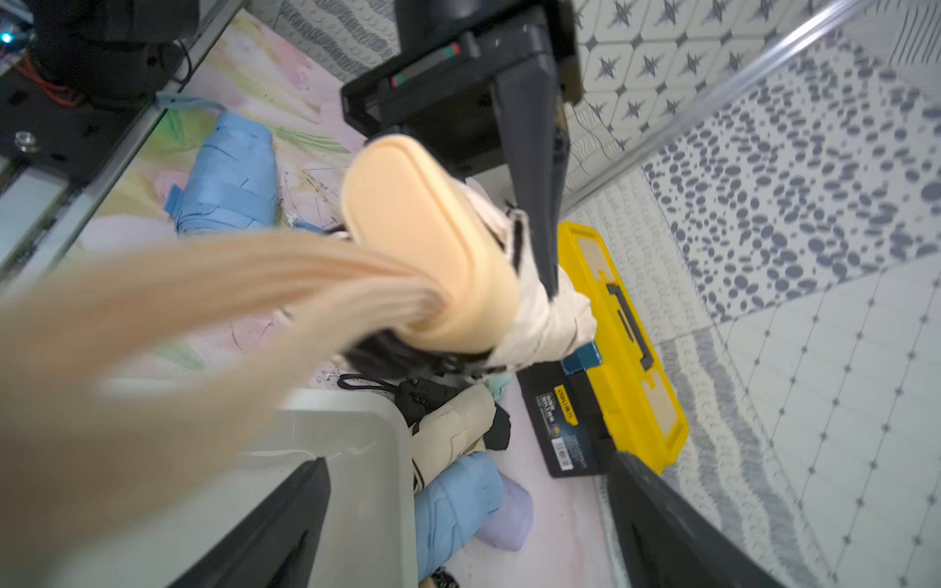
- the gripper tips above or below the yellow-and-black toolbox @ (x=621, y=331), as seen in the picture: Below
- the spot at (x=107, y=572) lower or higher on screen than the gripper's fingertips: Lower
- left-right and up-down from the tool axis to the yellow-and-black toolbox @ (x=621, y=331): Right 221 mm / down 177 mm
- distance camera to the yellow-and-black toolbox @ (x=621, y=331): 474 mm
